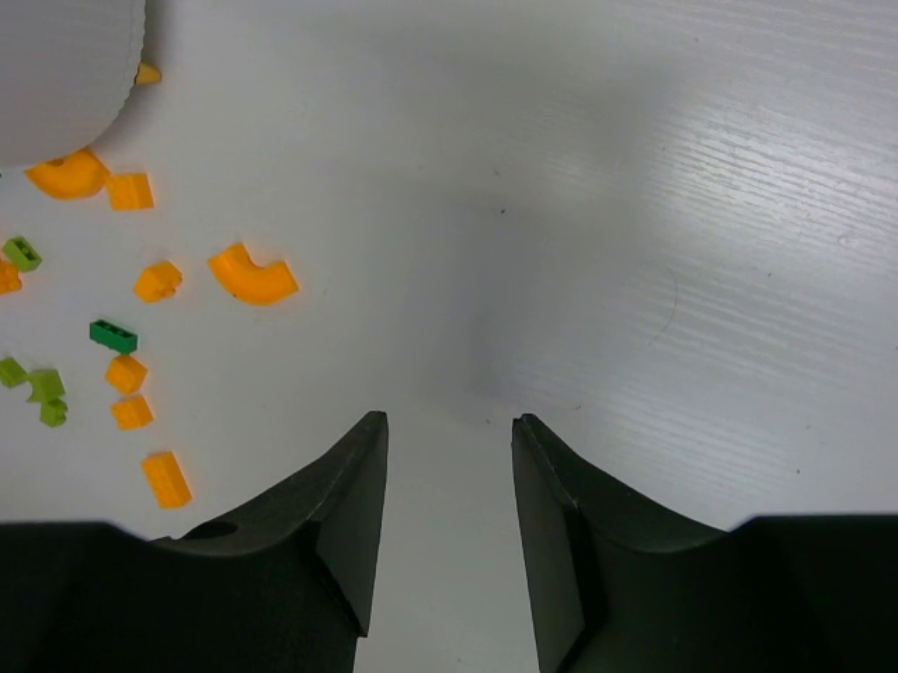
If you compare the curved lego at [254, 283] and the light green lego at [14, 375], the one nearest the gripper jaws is the curved lego.
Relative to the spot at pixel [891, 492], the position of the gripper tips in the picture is higher.
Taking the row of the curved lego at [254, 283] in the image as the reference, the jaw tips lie below it.
